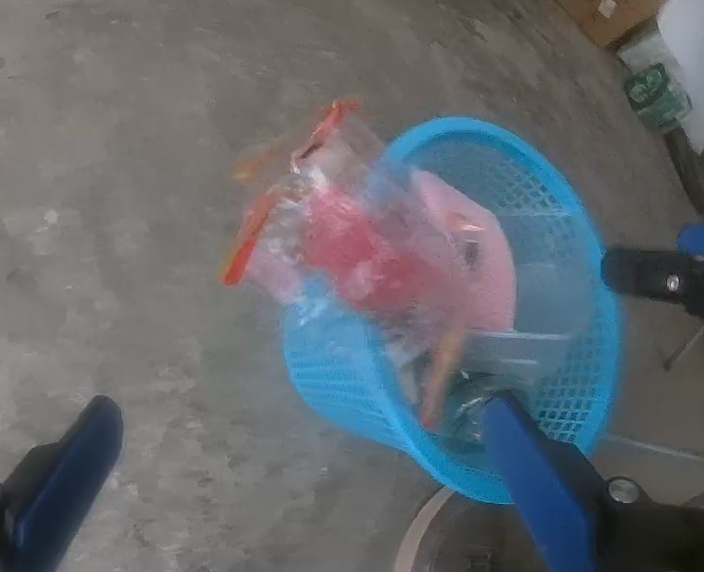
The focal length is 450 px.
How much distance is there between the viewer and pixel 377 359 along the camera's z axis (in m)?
0.21

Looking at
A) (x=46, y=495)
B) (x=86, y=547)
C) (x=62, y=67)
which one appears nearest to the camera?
(x=46, y=495)

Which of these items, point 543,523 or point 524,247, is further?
point 524,247

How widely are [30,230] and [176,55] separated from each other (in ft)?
0.85

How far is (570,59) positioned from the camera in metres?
0.93

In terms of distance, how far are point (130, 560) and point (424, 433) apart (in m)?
0.29

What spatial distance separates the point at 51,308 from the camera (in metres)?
0.32

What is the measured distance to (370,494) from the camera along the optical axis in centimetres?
41.7

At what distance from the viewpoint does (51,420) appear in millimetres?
302

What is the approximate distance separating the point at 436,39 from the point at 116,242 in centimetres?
59.8

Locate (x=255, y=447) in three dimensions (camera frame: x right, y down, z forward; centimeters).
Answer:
(-8.4, 14.5, 37.8)

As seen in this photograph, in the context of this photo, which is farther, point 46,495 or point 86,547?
point 86,547

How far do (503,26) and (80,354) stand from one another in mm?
956

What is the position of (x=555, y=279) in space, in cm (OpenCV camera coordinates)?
(17.5, -0.5, 35.8)

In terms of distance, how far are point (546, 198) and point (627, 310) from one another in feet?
1.84

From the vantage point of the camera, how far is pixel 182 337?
37.3 centimetres

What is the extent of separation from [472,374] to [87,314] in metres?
0.31

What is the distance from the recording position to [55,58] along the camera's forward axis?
36.6 centimetres

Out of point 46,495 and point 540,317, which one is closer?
point 46,495

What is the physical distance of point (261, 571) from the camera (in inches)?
13.71

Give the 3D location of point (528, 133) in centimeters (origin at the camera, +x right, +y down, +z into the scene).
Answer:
(31.4, -26.2, 71.5)

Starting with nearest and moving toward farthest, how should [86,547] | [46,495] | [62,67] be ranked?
[46,495]
[86,547]
[62,67]

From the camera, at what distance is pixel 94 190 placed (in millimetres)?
364
